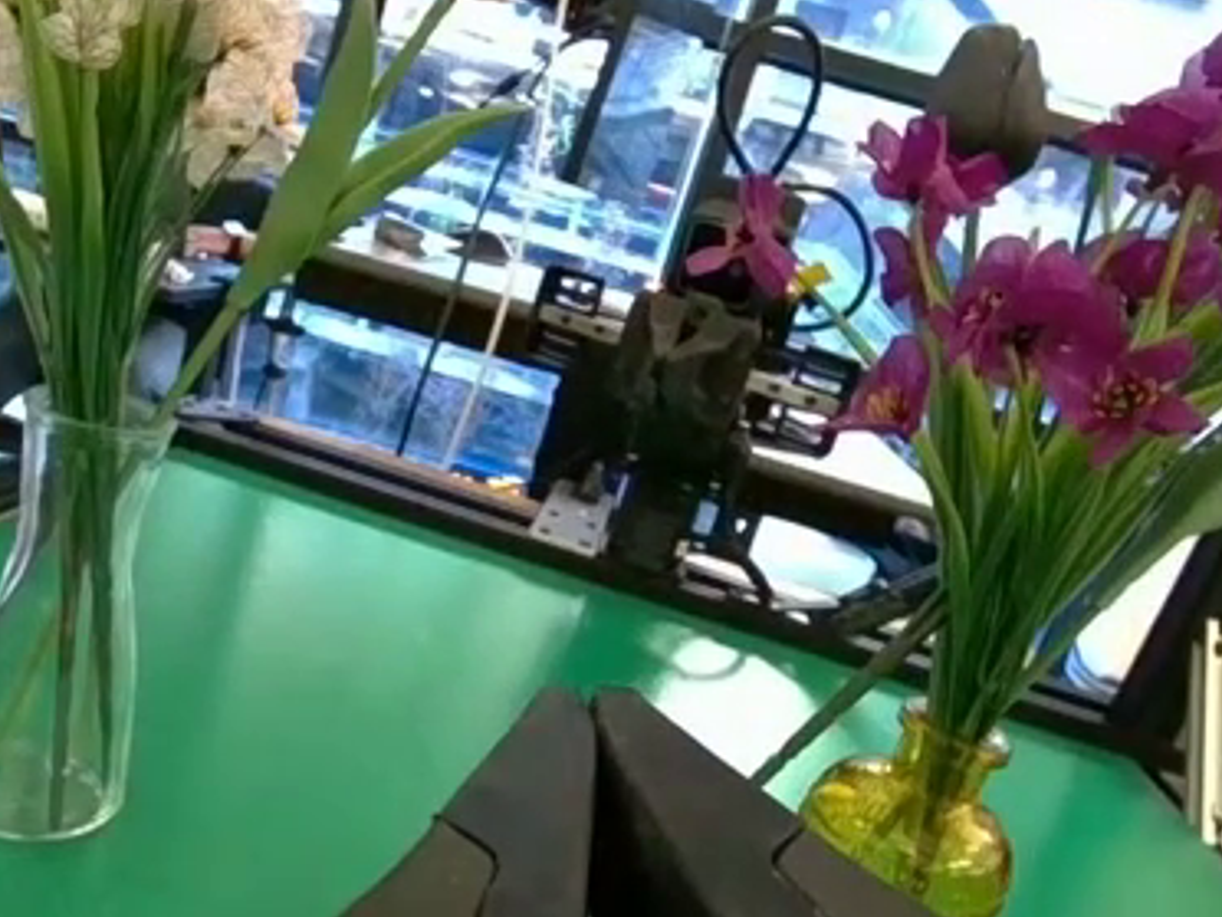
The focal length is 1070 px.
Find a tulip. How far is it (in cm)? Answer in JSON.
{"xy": [987, 90], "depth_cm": 31.6}
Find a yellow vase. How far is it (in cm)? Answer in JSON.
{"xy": [941, 859], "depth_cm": 30.2}
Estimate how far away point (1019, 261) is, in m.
0.254
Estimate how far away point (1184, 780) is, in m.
0.710
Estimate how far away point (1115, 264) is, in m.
0.254
